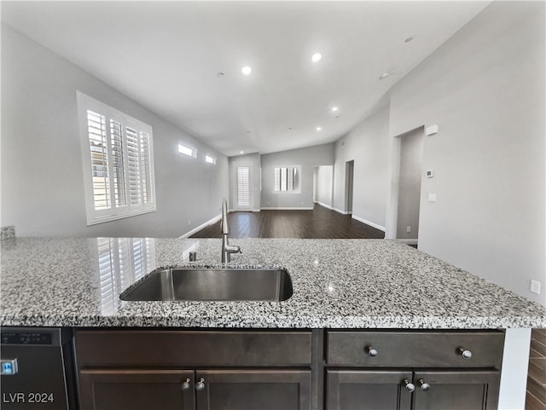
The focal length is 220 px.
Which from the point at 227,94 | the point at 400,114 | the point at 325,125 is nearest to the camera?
the point at 227,94

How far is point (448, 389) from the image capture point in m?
0.67

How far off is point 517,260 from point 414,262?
1899mm

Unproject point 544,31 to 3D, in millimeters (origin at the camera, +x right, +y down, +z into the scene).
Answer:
(2304, -1476, 1836)

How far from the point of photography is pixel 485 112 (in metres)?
2.40

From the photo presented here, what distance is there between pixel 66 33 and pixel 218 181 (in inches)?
235

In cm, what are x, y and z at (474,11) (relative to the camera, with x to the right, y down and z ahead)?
(225, -216, 242)

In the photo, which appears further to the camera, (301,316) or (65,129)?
(65,129)

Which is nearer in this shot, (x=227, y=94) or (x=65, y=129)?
(x=65, y=129)

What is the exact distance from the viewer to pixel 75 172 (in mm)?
2180

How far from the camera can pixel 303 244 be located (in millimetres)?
1455

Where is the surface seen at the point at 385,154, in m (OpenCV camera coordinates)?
(2.83, -1.27, 5.45)

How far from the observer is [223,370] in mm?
674

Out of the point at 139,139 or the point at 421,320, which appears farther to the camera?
the point at 139,139

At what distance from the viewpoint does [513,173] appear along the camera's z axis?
210 cm

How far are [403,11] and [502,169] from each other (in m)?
1.88

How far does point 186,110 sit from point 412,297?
398 centimetres

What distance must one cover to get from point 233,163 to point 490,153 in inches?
325

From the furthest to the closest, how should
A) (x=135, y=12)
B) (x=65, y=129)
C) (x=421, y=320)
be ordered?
(x=65, y=129)
(x=135, y=12)
(x=421, y=320)

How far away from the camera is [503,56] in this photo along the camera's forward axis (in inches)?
86.2

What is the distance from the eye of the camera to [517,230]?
81.0 inches

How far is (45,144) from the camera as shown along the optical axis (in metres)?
1.89

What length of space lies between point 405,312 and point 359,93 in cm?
454
